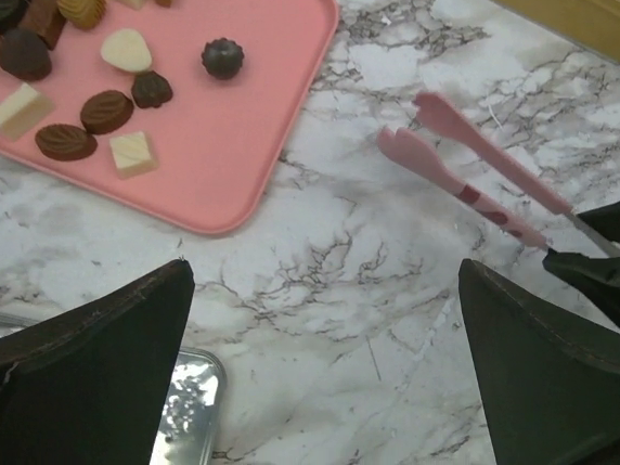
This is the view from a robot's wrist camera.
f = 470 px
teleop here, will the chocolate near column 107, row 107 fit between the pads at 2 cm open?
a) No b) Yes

a

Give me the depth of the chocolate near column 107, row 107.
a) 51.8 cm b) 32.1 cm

b

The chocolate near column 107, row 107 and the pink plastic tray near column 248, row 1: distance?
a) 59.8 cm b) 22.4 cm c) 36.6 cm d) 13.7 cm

d

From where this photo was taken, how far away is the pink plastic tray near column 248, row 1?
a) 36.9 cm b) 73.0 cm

a

